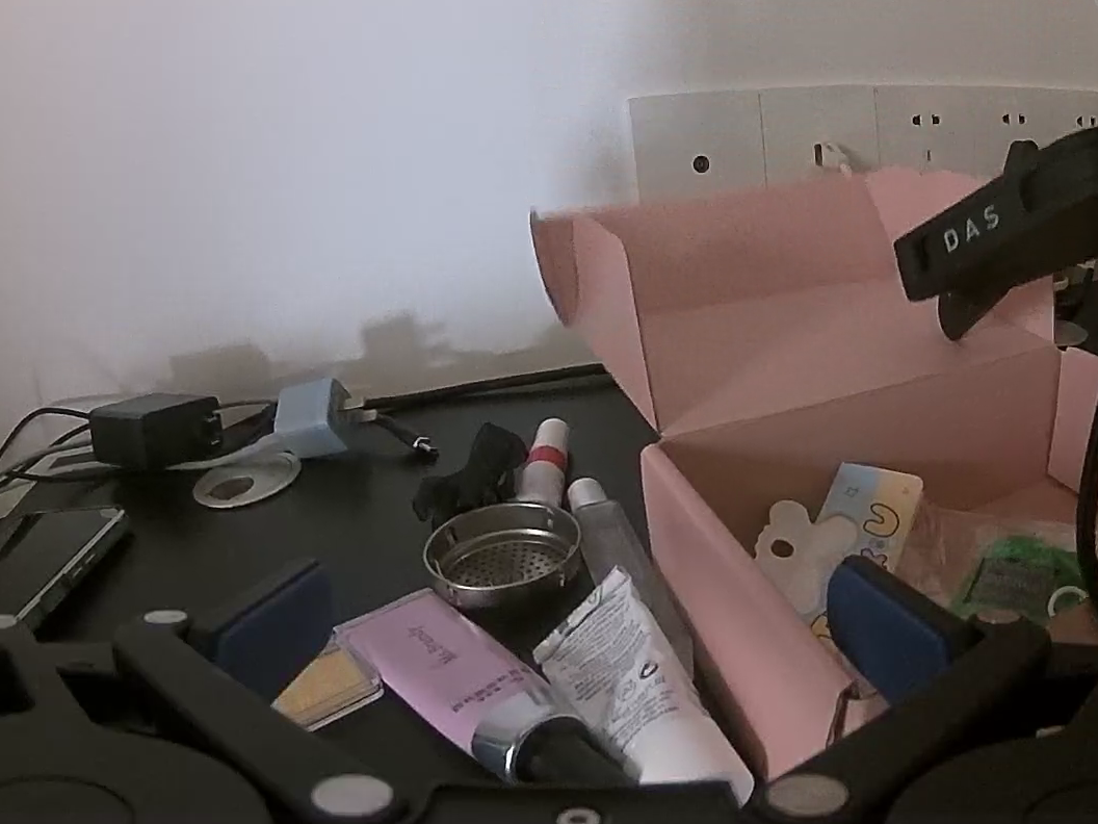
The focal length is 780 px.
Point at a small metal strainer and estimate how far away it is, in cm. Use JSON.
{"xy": [512, 554], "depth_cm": 26.9}
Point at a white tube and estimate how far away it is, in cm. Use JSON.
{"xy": [609, 658], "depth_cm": 19.8}
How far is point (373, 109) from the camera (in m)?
0.426
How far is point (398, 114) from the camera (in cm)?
42.9
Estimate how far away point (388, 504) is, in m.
0.329
